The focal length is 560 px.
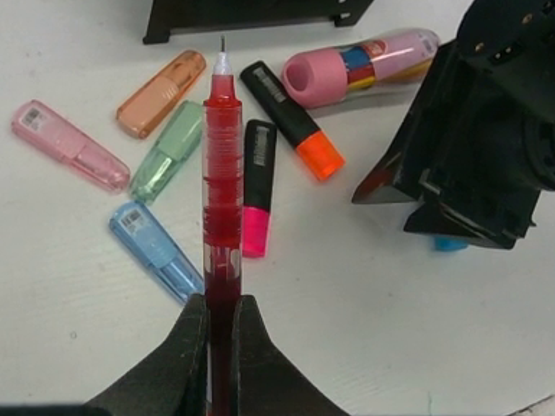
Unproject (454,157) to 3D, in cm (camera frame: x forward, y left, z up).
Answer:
(32.4, -10.0, 2.8)

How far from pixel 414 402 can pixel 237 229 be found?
0.33 m

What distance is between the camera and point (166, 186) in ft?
1.30

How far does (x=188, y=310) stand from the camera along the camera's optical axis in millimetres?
137

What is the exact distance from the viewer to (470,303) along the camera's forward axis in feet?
1.47

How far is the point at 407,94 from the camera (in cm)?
49.4

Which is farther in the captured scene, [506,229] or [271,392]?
[506,229]

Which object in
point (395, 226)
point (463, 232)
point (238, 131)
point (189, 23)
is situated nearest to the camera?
point (238, 131)

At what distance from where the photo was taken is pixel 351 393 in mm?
392

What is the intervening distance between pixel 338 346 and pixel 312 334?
0.84 inches

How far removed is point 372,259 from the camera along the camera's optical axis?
432 mm

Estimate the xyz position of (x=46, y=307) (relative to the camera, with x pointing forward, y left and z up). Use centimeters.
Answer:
(34.4, 14.6, -6.3)

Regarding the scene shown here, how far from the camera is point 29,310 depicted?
1.117 feet

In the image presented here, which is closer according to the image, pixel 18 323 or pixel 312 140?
pixel 18 323

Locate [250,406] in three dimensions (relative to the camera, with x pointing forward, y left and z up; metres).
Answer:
(0.081, 0.004, -0.029)

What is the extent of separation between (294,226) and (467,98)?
0.15m

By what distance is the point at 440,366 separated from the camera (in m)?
0.42

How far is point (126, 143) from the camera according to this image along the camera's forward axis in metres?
0.40

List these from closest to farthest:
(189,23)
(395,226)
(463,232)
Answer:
1. (463,232)
2. (189,23)
3. (395,226)

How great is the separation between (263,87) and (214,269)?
1.044ft

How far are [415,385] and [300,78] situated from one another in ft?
0.80

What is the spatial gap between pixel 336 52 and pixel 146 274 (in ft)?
0.71

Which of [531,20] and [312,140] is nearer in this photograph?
[531,20]
